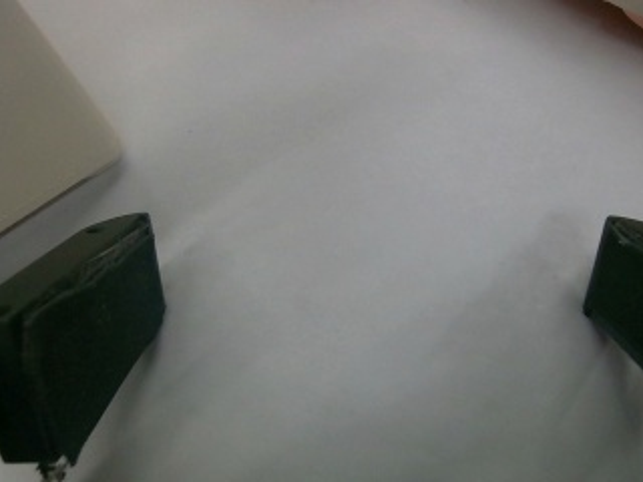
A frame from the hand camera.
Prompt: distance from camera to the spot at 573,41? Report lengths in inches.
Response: The spot at 573,41 sits about 5 in away.

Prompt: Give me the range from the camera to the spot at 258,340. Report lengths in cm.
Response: Approximately 9 cm.

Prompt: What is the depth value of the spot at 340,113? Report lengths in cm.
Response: Looks like 12 cm.

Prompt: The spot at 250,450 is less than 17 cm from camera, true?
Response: Yep

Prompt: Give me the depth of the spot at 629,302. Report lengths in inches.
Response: Looks like 3 in.

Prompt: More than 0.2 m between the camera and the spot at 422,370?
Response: Nope

